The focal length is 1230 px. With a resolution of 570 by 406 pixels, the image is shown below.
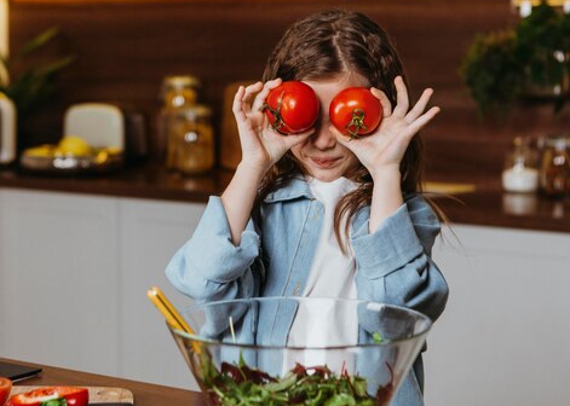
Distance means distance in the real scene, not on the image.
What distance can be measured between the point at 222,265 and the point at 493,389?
1472 mm

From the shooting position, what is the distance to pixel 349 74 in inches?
69.2

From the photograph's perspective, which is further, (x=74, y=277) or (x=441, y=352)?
(x=74, y=277)

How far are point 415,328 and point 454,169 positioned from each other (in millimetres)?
2271

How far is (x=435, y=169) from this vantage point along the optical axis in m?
3.61

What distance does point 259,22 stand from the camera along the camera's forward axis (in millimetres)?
3870

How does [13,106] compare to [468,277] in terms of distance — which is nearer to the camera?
[468,277]

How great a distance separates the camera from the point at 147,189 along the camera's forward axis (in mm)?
3453

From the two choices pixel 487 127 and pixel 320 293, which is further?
pixel 487 127

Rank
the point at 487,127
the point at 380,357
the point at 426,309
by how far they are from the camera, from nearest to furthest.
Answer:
1. the point at 380,357
2. the point at 426,309
3. the point at 487,127

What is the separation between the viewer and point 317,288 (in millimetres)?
1763

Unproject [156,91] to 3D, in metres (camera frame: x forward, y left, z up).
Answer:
(4.11, 0.43, 0.37)

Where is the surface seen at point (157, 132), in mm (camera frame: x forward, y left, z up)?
(4106, 421, 235)

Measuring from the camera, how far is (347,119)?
1.62 metres

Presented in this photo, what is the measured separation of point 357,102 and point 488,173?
1977 mm

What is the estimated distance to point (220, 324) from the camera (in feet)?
4.83

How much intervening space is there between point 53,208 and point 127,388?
2122mm

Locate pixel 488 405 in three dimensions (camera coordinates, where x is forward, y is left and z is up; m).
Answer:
(2.95, -0.49, -0.49)

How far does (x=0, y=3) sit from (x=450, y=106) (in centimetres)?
173

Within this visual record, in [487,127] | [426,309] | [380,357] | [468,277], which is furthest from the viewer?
[487,127]

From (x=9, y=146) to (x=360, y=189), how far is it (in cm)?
247

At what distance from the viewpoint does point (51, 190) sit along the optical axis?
3674 mm

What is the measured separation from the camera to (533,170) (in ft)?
10.9
